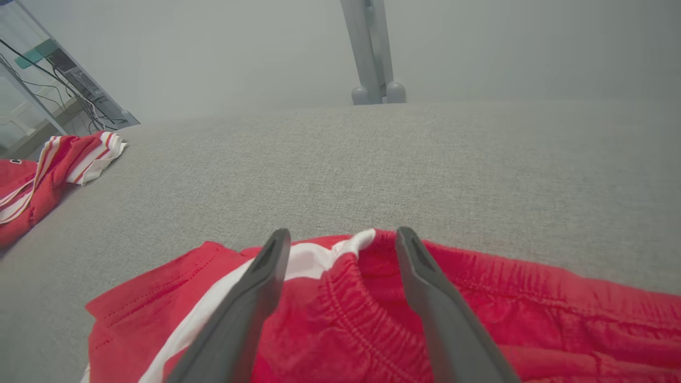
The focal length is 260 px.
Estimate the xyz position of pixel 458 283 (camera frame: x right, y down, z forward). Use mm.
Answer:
(54, 32, 118)

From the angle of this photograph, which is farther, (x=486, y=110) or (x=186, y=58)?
(x=186, y=58)

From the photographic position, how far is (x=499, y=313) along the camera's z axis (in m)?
0.112

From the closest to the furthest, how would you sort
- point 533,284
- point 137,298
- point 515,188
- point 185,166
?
1. point 533,284
2. point 137,298
3. point 515,188
4. point 185,166

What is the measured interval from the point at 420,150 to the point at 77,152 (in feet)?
1.420

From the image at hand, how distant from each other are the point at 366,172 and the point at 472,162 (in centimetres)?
7.9

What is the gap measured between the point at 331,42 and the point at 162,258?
0.477 m

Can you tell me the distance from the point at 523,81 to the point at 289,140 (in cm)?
42.3

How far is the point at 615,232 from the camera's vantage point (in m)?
0.136

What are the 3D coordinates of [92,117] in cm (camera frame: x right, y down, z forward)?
(-127.9, -49.2, 130.5)

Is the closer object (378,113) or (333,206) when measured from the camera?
(333,206)

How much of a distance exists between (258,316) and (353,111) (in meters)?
0.257

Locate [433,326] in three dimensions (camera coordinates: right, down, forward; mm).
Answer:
(25, 31, 71)

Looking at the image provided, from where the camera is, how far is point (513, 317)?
10.9cm

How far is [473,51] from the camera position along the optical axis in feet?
1.404

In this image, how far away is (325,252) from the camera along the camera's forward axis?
0.123 metres

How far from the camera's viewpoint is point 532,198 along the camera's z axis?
0.530 feet

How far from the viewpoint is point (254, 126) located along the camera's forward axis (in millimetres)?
323

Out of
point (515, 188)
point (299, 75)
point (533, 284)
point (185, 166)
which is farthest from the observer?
point (299, 75)

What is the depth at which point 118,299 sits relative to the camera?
0.136 m

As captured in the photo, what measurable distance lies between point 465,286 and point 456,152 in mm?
123

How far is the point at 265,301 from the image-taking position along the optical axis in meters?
0.078

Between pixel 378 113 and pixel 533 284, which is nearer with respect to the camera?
pixel 533 284
